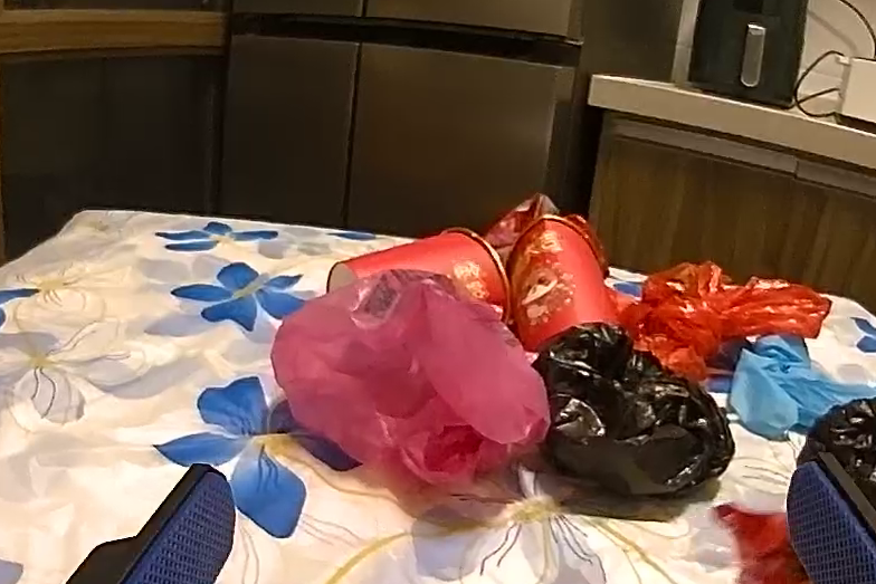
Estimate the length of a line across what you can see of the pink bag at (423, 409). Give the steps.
True span ≈ 8.5 cm
Edges: (361, 281), (459, 483)
Span in the image = √((459 - 361)² + (483 - 281)²) = 225 px
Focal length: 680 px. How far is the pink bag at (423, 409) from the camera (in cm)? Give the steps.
Distance from the camera = focal length · true span / span in the image = 680 · 8.5 / 225 = 25.7 cm
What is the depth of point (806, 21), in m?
1.226
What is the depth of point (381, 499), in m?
0.250
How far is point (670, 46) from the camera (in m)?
1.433
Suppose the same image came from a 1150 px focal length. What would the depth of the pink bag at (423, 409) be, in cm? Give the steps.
Distance from the camera = focal length · true span / span in the image = 1150 · 8.5 / 225 = 43.4 cm
